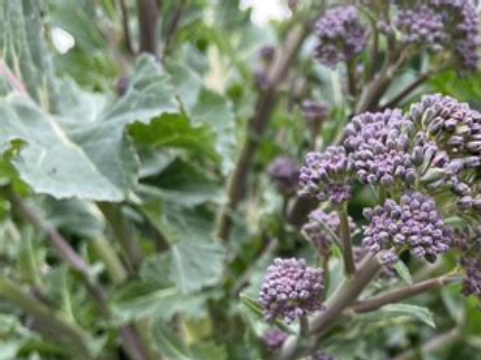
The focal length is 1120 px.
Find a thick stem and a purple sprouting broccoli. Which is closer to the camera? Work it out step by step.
Thick stem: pixel (260, 125), depth ≈ 62.0 cm
Purple sprouting broccoli: pixel (428, 189), depth ≈ 41.6 cm
Comparison: 41.6 < 62.0
Closer: purple sprouting broccoli
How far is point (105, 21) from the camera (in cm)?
61.7
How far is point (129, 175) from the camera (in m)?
0.496
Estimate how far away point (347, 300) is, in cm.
46.0
